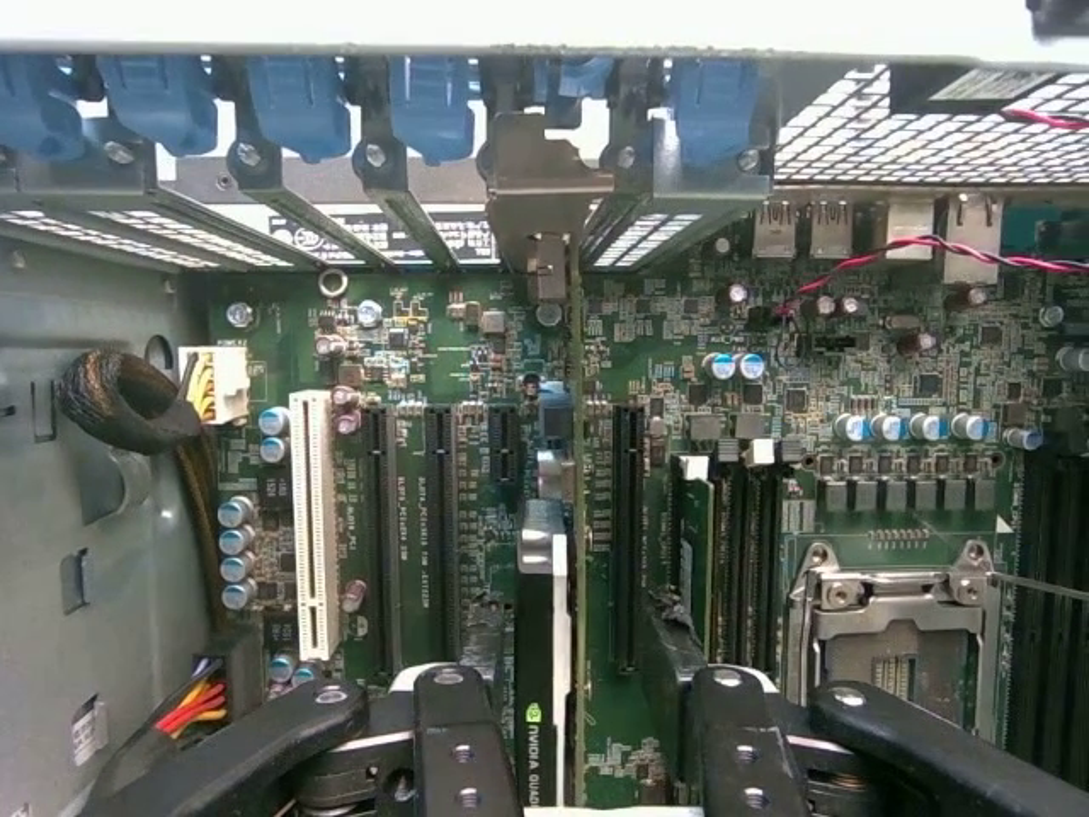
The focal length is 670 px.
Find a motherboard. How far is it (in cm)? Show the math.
Pixel: (792, 489)
Edge pixels: (224, 551), (1020, 501)
Size in pixels = √((1020 - 224)² + (551 - 501)²) = 798 px
Physical size ≈ 27.1 cm
Distance = focal length · physical size / size in pixels = 670 · 27.1 / 798 = 22.8 cm
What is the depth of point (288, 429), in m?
0.216
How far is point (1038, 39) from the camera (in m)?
0.071
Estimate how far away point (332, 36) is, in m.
0.068
